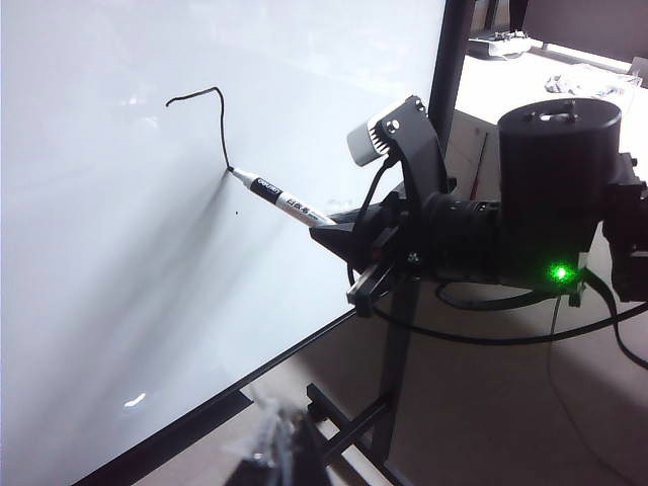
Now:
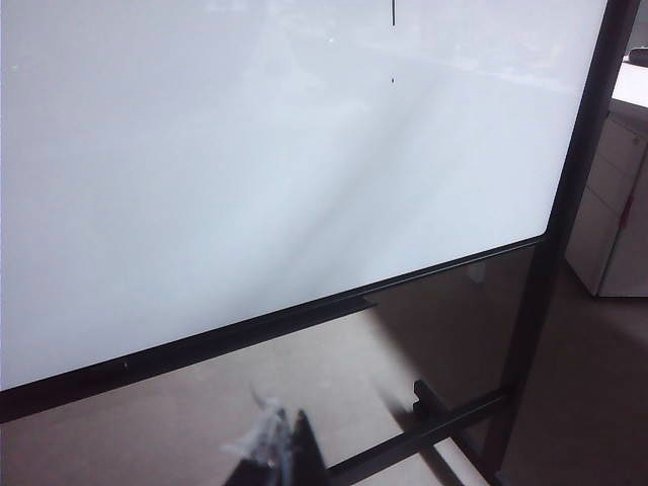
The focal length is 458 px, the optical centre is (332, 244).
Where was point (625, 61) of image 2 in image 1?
[464, 51]
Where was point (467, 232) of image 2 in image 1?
[332, 303]
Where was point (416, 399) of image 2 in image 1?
[309, 401]
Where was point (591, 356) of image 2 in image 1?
[455, 326]
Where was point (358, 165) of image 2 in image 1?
[216, 290]
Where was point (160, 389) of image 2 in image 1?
hidden
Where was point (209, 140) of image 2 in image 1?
[42, 326]
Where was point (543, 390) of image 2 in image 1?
[418, 366]
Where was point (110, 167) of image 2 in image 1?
out of view
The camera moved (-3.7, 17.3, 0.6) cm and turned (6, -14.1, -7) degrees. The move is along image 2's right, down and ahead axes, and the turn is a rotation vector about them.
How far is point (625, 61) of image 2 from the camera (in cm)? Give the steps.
In image 1: (464, 51)
Lens distortion: small
With the camera's turn undone = (464, 51) rotated by (-6, 14.1, 7) degrees = (613, 113)
Parallax in y = 113 − 61 = 52 px
Pixels from centre = 113 − 244 = -131 px
Depth = (focal length × move down − pixels from centre × move ahead) ÷ parallax = (458 × 17.3 − (-131) × 0.6) ÷ 52 = (7923.4 − (-78.6)) ÷ 52 = 8002 ÷ 52 = 153.9 cm
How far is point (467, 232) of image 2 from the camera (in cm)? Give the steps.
In image 1: (332, 303)
Lens distortion: small
With the camera's turn undone = (332, 303) rotated by (-6, 14.1, 7) degrees = (437, 362)
Parallax in y = 362 − 232 = 130 px
Pixels from centre = 362 − 244 = 118 px
Depth = (focal length × move down − pixels from centre × move ahead) ÷ parallax = (458 × 17.3 − 118 × 0.6) ÷ 130 = (7923.4 − 70.8) ÷ 130 = 7852.6 ÷ 130 = 60.4 cm
